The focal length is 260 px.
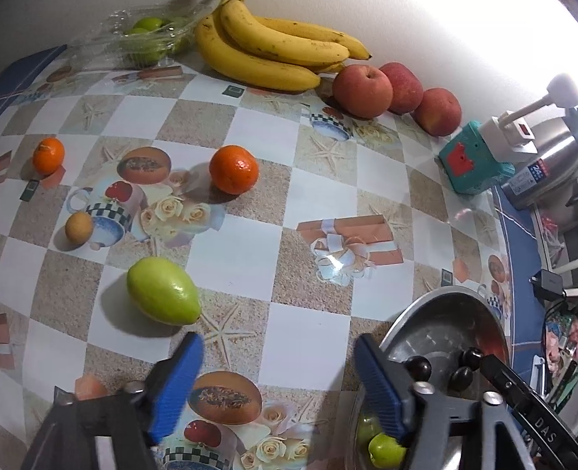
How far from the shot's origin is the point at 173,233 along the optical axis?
0.18 meters

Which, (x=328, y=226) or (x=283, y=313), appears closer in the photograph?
(x=283, y=313)

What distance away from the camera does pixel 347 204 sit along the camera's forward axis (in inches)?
9.21

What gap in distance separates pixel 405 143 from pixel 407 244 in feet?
0.49

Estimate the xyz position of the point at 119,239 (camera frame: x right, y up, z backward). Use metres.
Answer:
(-0.130, 0.000, -0.169)

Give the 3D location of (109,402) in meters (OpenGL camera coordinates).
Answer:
(-0.055, -0.049, -0.052)

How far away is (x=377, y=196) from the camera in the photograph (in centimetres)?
24.9

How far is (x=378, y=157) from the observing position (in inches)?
10.71

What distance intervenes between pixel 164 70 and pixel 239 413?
1.221ft

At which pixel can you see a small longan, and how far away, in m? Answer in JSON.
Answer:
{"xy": [79, 228], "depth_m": 0.145}

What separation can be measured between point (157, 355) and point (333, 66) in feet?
1.18

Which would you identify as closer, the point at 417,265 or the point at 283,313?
the point at 283,313

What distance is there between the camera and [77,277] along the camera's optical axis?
148 mm

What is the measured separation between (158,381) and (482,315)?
29.1cm

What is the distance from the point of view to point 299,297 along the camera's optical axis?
0.19 metres

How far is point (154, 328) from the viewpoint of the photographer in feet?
0.51

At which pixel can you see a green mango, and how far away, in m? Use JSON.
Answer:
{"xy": [162, 291], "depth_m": 0.136}

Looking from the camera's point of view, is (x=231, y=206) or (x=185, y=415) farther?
(x=231, y=206)

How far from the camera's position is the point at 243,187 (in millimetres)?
190
